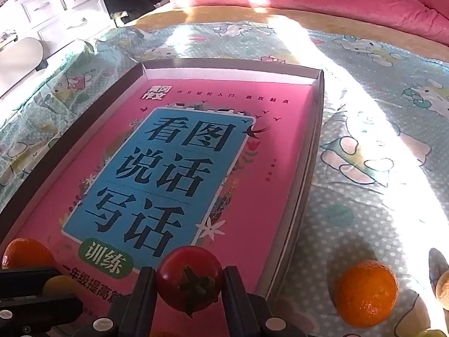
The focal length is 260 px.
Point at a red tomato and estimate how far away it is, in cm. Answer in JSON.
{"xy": [189, 274], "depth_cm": 10.8}
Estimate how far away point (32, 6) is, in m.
0.84
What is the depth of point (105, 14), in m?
1.20
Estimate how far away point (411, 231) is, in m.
0.14
